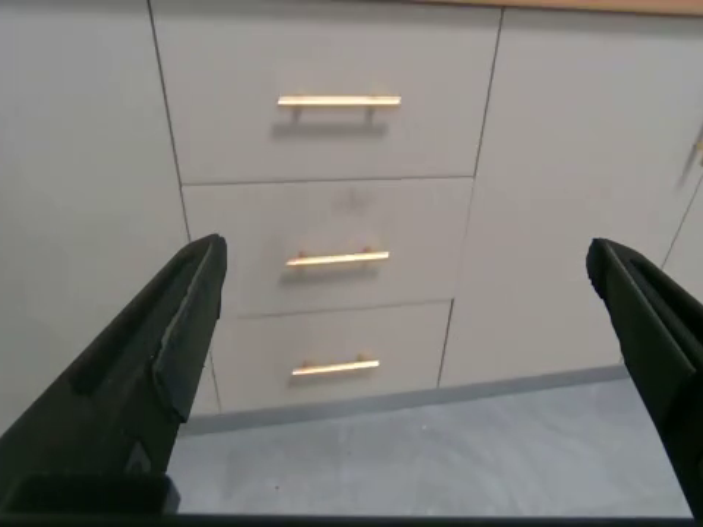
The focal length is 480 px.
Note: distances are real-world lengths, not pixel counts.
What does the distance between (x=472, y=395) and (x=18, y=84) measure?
0.892 m

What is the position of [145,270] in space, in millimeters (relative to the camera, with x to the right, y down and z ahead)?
(-295, 10, 701)

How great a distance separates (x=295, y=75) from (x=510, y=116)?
0.979 ft

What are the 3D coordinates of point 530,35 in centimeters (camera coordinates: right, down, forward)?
(22.8, -28.9, 59.3)

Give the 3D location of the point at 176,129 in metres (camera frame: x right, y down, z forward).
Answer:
(-0.211, -0.162, 0.588)

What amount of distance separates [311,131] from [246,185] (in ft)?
0.371

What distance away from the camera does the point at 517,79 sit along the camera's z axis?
0.623 metres

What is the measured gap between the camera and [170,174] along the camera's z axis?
62.0 cm

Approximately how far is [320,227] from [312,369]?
0.295m

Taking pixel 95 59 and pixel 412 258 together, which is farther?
pixel 412 258

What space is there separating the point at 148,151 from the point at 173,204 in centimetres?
7.7

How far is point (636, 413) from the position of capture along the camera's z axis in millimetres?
941

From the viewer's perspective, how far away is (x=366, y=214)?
27.67 inches

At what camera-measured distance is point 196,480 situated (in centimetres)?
83.5

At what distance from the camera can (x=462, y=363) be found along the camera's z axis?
95.4cm

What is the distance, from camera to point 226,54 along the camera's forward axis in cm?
54.8

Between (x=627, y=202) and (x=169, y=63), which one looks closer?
(x=169, y=63)

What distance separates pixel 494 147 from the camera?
0.675 m

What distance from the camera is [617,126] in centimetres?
68.8

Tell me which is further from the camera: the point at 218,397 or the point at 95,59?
the point at 218,397

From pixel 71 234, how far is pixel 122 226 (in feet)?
0.217
